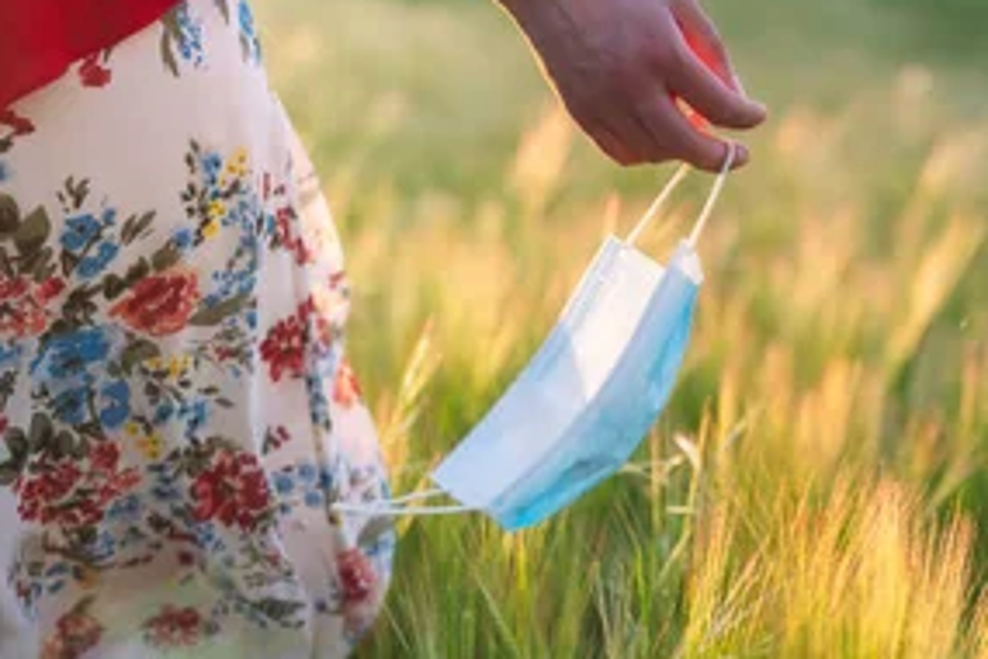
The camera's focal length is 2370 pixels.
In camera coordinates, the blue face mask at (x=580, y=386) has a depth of 1195mm.
